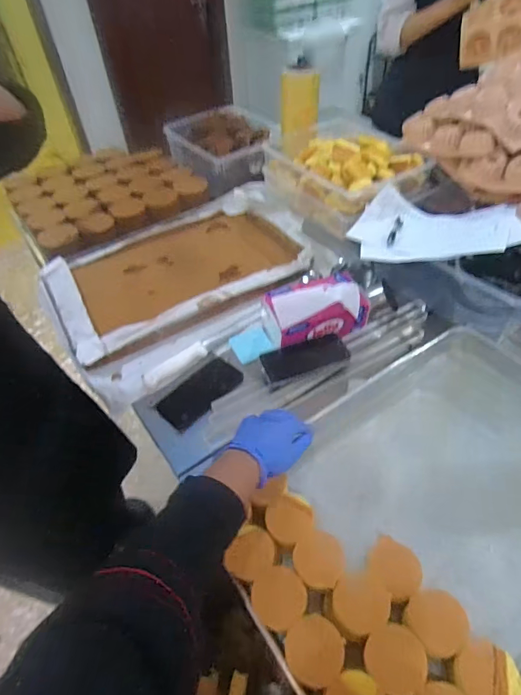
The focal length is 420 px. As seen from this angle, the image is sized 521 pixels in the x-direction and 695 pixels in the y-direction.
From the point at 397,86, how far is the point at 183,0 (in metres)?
1.396

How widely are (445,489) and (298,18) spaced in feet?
7.231

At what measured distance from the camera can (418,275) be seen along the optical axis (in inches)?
34.82

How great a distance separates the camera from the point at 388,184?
91.4 cm

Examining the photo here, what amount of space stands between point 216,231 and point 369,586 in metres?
0.857

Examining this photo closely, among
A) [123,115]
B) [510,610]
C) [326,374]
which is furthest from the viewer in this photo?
[123,115]

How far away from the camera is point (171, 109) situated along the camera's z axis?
2.352m

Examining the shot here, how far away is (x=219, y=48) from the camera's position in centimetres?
231.7

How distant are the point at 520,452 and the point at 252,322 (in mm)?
533

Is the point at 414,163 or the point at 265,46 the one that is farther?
the point at 265,46

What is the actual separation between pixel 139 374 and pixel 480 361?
2.116 feet

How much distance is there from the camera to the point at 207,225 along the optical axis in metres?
1.087

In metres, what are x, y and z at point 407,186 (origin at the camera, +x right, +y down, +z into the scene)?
(0.345, -0.377, 0.991)

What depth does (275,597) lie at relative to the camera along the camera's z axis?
51.5 centimetres

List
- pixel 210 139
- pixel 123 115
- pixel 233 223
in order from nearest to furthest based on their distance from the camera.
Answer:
pixel 233 223 → pixel 210 139 → pixel 123 115

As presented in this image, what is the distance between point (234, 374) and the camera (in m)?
0.798

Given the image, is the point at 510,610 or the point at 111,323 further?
the point at 111,323

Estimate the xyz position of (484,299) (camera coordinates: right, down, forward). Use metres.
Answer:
(0.433, -0.092, 0.816)

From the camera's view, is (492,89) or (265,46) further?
(265,46)

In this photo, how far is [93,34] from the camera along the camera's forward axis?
6.593ft

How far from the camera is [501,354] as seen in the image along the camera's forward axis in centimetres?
79.2

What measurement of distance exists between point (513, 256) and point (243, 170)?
2.461ft

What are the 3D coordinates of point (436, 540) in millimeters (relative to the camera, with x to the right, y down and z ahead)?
(259, 284, 622)
